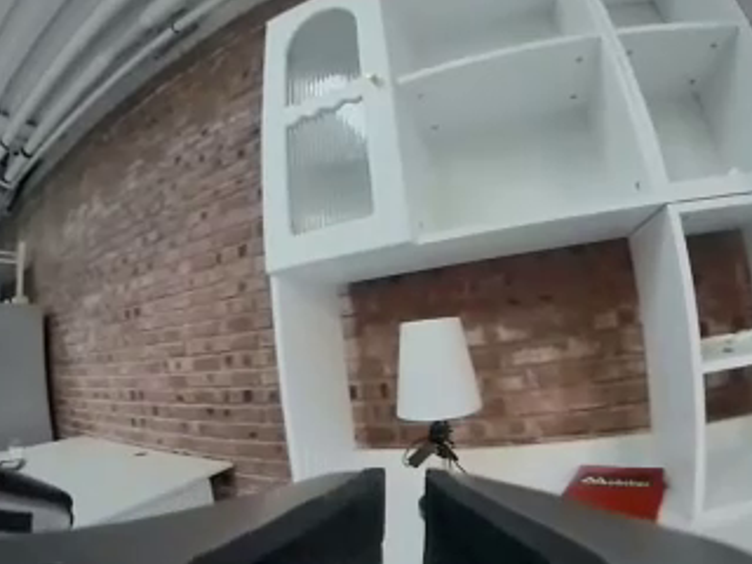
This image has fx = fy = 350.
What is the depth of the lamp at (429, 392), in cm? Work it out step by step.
Physical span ≈ 14.2 cm
Edge pixels: (399, 394), (479, 389)
Span in pixels = √((479 - 399)² + (394 - 389)²) = 80 px
Distance = focal length × physical span / span in pixels = 350 × 14.2 / 80 = 62.1 cm
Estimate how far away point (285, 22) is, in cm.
71.2
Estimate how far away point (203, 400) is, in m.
1.14
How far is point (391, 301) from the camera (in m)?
0.93
